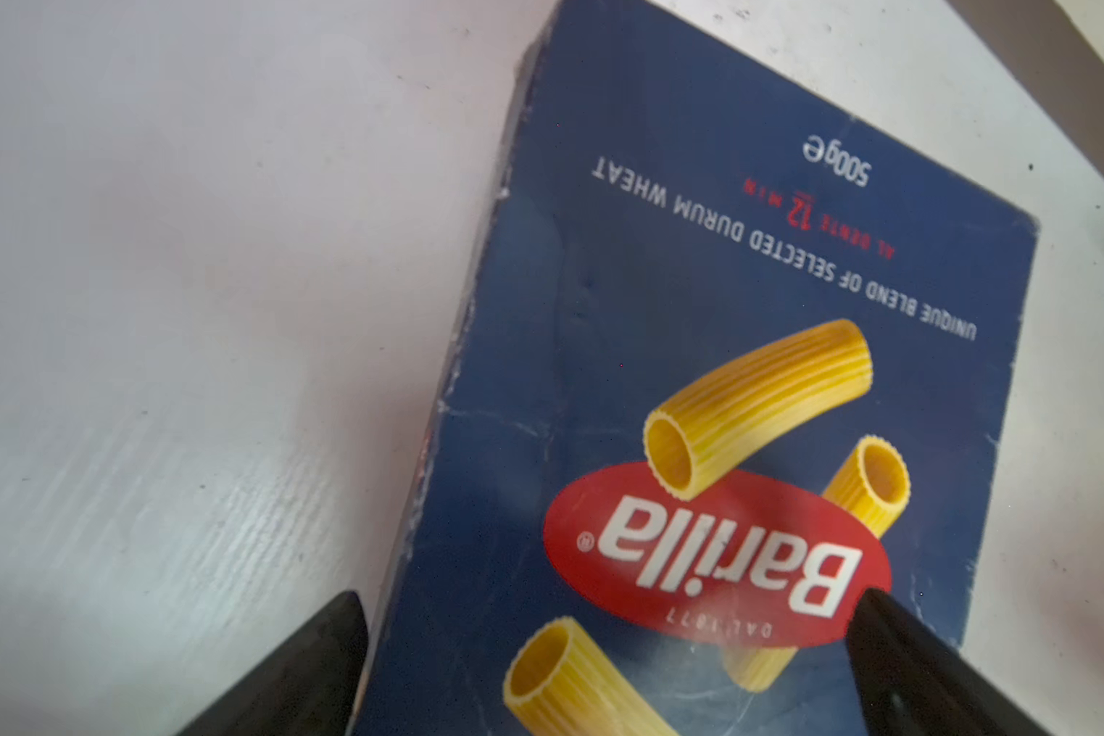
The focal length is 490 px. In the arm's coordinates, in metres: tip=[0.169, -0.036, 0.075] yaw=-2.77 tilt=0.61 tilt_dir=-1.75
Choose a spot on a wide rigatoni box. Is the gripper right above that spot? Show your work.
Wide rigatoni box: pixel (732, 296)
Spot straight below the gripper: (601, 626)
Gap right in the image ≈ 0.030 m
Gap up in the image ≈ 0.060 m
Image right, in the arm's axes = (cos(yaw), sin(yaw)) = (cos(-2.77), sin(-2.77)) = (-0.932, -0.363)
Image up, in the arm's axes = (-sin(yaw), cos(yaw)) = (0.363, -0.932)
Move = gap right * image right + gap up * image up = 0.030 * (-0.932, -0.363) + 0.060 * (0.363, -0.932) = (-0.006, -0.067) m
Goal = tip + move = (0.169, -0.036) + (-0.006, -0.067) = (0.163, -0.103) m
Distance to move = sqrt((-0.006)^2 + (-0.067)^2) = 0.067 m
Lined up (within 0.02 m)? 0.067 >= 0.02, so no
